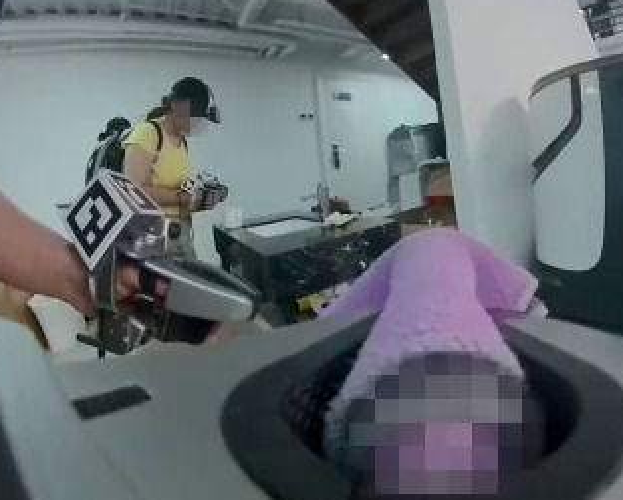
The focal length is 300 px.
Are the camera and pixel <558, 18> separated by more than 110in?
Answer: no
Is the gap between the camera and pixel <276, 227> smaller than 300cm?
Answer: yes
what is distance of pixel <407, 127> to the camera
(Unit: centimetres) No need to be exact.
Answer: Depth: 218cm.
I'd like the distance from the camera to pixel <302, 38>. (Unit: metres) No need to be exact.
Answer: 2.92m, roughly.
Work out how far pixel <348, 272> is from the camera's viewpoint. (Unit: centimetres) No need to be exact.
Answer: 100cm.
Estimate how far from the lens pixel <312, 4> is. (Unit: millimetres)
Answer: 2226mm.
